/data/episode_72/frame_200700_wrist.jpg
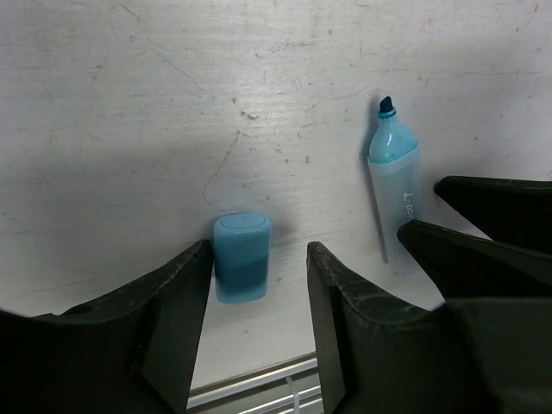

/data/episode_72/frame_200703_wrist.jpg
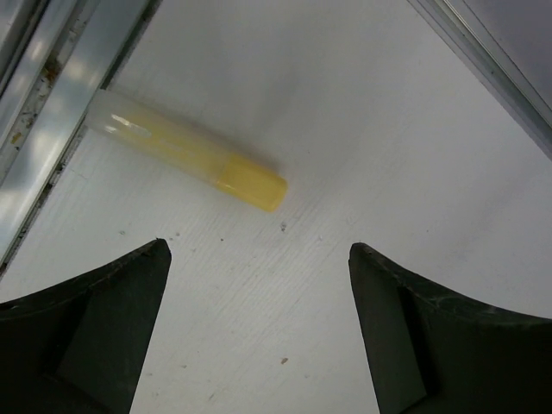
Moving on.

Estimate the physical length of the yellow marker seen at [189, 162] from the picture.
11.6 cm
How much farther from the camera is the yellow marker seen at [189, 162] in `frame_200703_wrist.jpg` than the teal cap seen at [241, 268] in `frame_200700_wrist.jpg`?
5.1 cm
